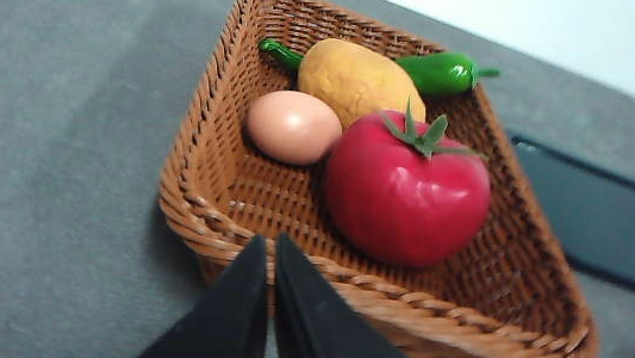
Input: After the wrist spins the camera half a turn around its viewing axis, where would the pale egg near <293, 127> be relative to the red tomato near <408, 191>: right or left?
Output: right
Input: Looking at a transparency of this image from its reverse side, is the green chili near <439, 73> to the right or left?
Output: left
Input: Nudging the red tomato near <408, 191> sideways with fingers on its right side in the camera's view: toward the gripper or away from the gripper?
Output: toward the gripper
